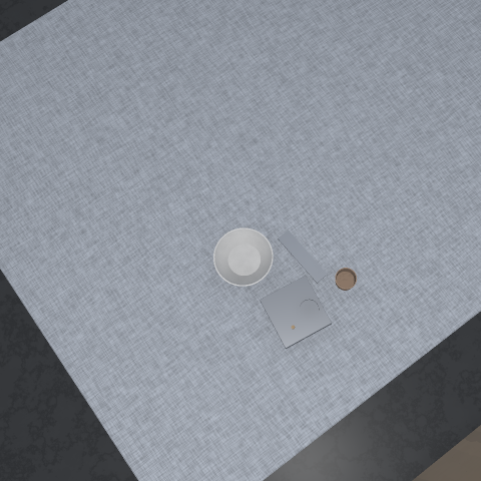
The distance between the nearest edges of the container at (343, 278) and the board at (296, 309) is 0.040 m.
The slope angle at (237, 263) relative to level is 0°.
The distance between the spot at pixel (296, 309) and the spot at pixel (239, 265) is 0.130 m.
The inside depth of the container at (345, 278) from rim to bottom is 0.020 m.
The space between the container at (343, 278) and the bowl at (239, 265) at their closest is 0.112 m.
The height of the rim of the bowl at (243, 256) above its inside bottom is 0.025 m.
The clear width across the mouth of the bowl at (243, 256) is 0.100 m.
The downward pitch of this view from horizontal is 76°.
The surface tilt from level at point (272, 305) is 0°.
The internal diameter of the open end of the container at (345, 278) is 0.035 m.
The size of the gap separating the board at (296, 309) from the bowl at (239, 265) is 0.028 m.
